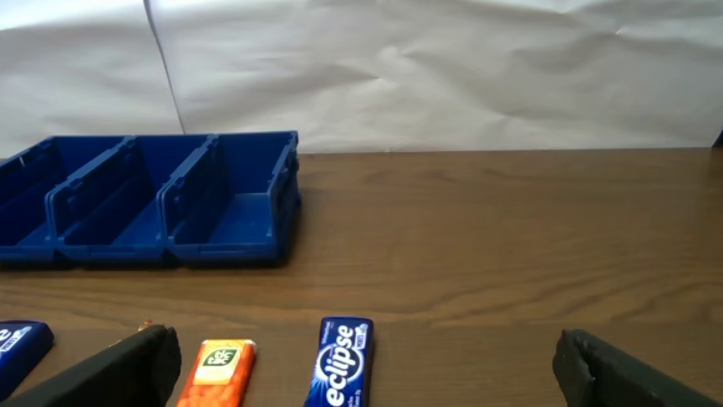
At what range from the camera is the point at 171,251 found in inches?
14.25

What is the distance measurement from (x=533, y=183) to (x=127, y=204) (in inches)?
19.27

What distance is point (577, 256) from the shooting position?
39.0 cm

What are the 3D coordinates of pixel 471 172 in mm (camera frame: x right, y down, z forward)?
(151, -42, 551)

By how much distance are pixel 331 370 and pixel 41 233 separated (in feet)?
1.245

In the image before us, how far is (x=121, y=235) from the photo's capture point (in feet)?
1.449

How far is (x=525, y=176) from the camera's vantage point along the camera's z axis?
53.5 cm

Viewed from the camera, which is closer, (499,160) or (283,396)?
(283,396)

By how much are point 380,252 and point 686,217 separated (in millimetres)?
349

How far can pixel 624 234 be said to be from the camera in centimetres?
41.7

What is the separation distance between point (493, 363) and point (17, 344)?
0.337 m

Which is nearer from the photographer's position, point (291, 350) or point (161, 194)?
point (291, 350)

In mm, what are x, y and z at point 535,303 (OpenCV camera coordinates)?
(148, 85, 338)

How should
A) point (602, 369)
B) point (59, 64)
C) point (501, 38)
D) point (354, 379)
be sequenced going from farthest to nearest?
1. point (59, 64)
2. point (501, 38)
3. point (354, 379)
4. point (602, 369)

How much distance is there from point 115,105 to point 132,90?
39 mm

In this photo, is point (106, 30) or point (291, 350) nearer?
point (291, 350)

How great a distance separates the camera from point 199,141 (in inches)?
18.92

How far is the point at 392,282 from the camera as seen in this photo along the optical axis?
1.205 feet

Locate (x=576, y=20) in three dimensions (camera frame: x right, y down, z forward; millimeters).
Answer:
(274, -233, 506)

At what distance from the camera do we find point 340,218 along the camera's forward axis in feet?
1.521

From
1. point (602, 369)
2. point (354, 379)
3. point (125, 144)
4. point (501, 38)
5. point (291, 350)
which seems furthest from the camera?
point (501, 38)

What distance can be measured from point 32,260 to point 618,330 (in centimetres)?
51.5

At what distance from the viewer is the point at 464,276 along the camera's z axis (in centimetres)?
37.1
